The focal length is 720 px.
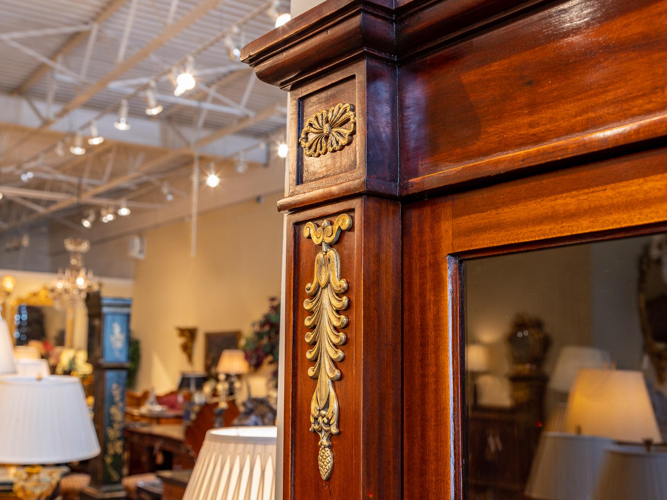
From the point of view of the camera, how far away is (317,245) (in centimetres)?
97

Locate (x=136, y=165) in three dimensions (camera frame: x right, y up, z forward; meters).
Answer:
(-2.96, 1.27, 10.72)

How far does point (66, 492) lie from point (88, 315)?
1.51 m

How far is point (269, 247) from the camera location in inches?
404

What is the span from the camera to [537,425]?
0.79m

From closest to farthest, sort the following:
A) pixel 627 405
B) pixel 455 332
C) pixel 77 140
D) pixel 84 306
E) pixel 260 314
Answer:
pixel 627 405
pixel 455 332
pixel 77 140
pixel 260 314
pixel 84 306

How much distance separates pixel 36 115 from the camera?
8691 mm

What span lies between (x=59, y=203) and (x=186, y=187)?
8.01 feet

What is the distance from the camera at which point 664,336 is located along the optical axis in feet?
2.28

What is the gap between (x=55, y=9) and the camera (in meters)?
6.61

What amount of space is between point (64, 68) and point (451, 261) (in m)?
6.73

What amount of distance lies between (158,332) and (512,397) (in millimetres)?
12920

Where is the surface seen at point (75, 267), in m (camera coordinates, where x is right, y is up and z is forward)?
(-3.97, -0.28, 10.95)

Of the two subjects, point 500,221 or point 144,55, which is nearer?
point 500,221

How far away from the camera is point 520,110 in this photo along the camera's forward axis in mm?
813

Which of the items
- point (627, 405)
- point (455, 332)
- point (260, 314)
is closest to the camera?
point (627, 405)

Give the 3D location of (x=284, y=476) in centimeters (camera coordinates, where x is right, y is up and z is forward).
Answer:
(-7, -32, 100)

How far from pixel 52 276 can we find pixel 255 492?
13858 mm

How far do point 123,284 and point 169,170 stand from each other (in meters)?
3.39

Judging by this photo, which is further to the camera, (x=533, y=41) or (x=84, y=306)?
(x=84, y=306)

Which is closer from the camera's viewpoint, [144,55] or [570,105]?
[570,105]

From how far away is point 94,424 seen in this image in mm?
6322

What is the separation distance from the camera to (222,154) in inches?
390
